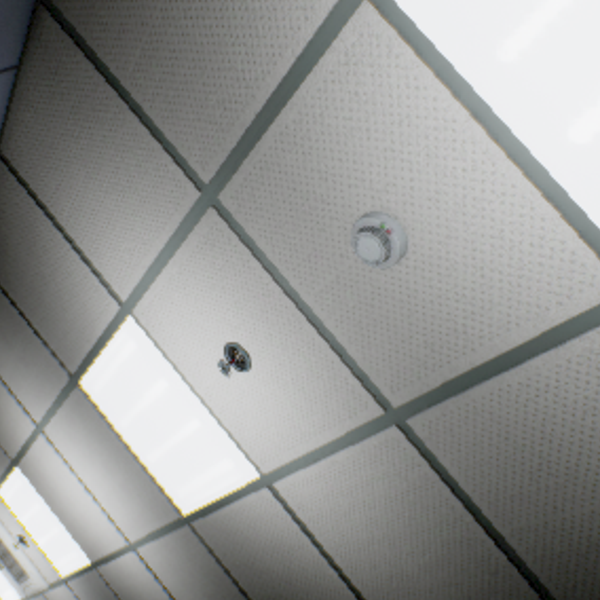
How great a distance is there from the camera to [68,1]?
90.3 inches

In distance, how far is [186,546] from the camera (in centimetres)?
411

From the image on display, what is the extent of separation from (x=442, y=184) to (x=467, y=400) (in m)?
0.72

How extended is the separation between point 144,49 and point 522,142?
130 centimetres

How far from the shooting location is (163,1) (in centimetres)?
202

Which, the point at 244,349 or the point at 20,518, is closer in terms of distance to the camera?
the point at 244,349

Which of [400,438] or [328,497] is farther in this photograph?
[328,497]

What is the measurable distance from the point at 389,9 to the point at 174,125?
957 mm

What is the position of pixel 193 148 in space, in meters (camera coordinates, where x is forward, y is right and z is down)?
(2.29, -0.37, -0.53)

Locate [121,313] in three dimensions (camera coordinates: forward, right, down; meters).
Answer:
(3.23, -0.85, 0.05)

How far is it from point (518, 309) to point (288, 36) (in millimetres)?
976

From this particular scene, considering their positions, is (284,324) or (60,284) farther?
(60,284)

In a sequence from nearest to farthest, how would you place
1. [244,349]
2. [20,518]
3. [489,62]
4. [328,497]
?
[489,62], [244,349], [328,497], [20,518]

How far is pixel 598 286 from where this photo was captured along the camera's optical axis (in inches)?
65.0

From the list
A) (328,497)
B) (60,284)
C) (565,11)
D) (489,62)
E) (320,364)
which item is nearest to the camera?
(565,11)

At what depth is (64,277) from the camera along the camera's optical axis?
133 inches

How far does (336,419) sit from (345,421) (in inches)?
1.5

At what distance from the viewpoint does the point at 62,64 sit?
2500 mm

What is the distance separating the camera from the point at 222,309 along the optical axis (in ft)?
8.77

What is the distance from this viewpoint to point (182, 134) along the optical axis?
7.50ft

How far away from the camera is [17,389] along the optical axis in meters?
4.60

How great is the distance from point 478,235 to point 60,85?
1.76 metres

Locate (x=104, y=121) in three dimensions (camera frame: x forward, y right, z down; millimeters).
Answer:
(2522, -747, -692)
